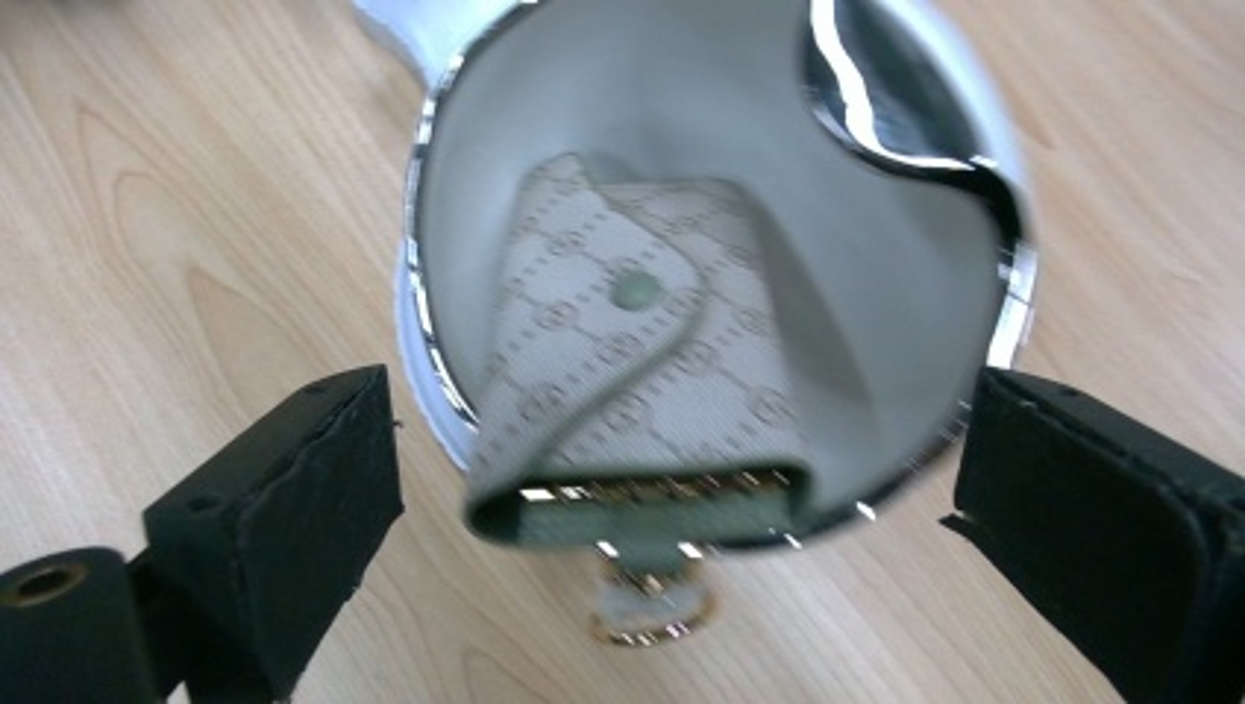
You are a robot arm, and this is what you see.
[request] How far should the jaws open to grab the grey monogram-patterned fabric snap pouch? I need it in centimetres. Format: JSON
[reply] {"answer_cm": 5.9}
